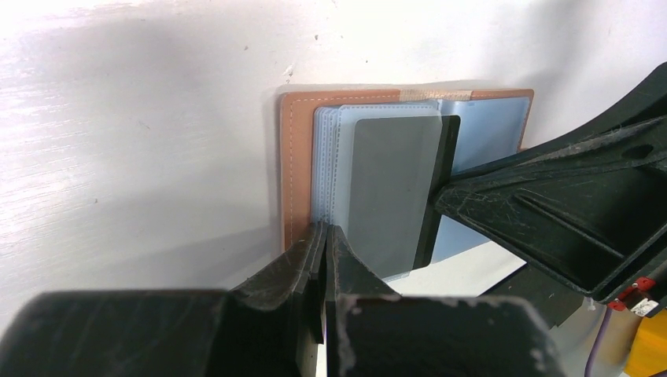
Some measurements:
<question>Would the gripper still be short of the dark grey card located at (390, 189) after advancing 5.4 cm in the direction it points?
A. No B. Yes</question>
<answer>A.</answer>
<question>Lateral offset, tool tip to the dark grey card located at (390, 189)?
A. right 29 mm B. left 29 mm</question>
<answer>A.</answer>
